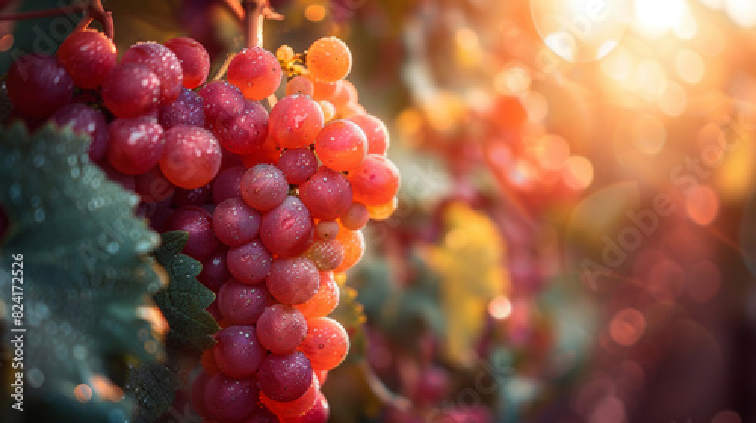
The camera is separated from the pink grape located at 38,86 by 18.6 cm.
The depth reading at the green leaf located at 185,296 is 20.8 cm.
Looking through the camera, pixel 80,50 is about 19.2 cm away.
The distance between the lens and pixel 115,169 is 19.5 cm.
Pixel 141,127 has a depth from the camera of 19.1 cm.
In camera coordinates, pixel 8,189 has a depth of 17.5 cm.
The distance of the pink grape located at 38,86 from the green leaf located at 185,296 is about 6.6 cm.
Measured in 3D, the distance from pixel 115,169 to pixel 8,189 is 2.7 cm.
